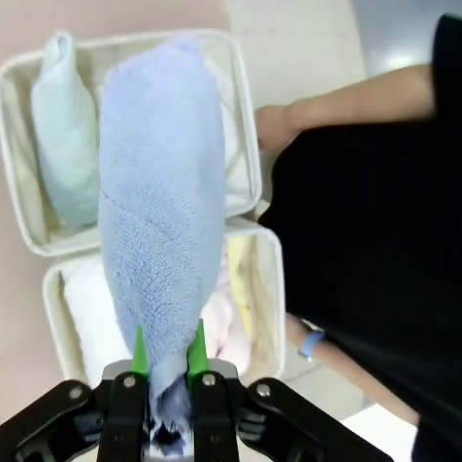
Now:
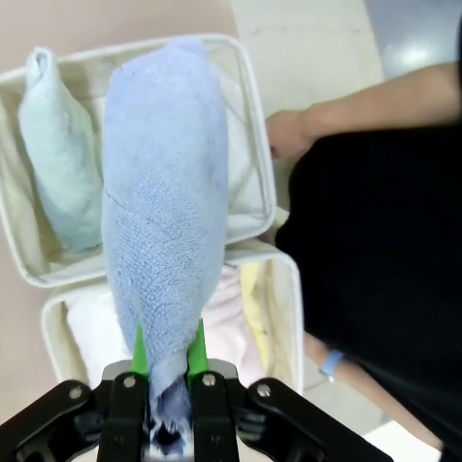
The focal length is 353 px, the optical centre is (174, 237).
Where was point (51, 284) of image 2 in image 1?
[54, 253]
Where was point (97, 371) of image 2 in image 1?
[91, 343]
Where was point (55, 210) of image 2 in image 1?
[58, 186]
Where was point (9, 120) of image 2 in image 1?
[20, 101]
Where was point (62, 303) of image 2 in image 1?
[60, 275]
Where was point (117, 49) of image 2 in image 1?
[123, 41]
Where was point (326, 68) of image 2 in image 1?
[311, 70]
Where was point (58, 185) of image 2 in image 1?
[64, 161]
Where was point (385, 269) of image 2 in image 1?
[361, 246]
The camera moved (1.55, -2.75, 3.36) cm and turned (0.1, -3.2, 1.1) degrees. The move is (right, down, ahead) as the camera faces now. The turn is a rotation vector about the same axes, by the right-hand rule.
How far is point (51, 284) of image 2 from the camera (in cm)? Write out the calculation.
In image 1: (54, 253)
Lens distortion: too large to triangulate
Depth ≈ 33.8 cm
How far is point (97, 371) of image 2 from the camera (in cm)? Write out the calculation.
In image 1: (91, 343)
Lens distortion: too large to triangulate
Depth ≈ 41.0 cm
